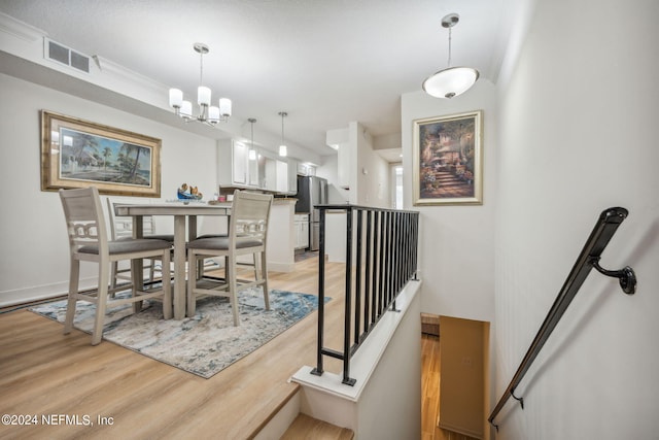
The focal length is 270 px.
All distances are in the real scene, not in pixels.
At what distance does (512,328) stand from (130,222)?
12.0ft

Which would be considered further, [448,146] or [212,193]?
[212,193]

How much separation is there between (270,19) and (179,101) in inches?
43.6

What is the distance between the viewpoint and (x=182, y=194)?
2502 mm

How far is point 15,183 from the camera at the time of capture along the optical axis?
2.48 metres

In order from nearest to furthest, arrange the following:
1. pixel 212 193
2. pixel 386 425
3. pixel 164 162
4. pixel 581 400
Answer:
pixel 581 400
pixel 386 425
pixel 164 162
pixel 212 193

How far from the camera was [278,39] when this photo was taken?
2361 mm

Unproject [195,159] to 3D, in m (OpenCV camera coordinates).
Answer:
(-2.10, -0.95, 4.14)

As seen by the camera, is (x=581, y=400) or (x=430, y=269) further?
(x=430, y=269)

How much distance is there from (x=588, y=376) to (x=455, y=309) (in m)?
2.38

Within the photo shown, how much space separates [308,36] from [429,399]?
5.25 m

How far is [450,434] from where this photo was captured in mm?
3875

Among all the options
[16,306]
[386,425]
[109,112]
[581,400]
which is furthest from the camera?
[109,112]

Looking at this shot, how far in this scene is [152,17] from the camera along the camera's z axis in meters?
2.07

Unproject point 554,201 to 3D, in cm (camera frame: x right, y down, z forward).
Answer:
(104, -9, 123)

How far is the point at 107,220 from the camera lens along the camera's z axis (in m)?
3.23

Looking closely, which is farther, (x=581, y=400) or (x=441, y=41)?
(x=441, y=41)

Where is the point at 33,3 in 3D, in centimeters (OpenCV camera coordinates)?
(-217, -158, 194)

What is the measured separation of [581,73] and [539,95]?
53cm

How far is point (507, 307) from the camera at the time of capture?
2242 mm

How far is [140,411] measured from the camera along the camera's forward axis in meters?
1.02

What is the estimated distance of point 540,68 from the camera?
143cm

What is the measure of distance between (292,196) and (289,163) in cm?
82
